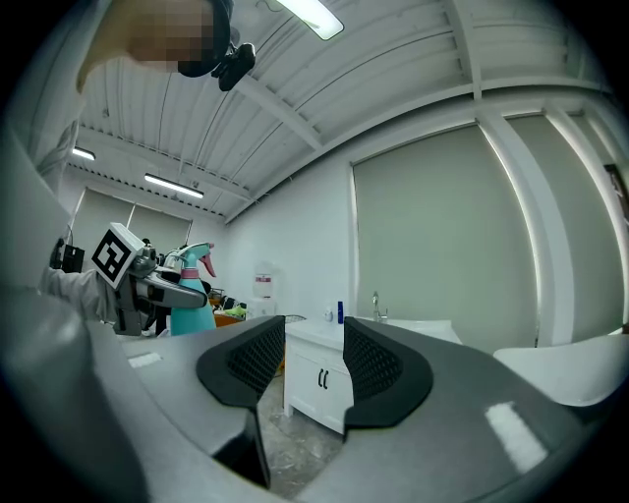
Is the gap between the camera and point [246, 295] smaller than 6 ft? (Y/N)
N
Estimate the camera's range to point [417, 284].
approx. 3.4 ft
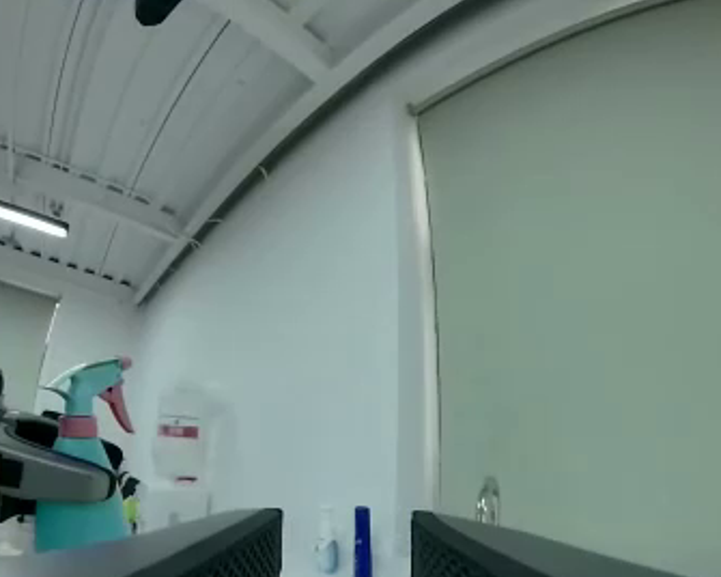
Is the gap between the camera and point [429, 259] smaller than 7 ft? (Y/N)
Y
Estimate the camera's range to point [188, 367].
approx. 6.4 ft
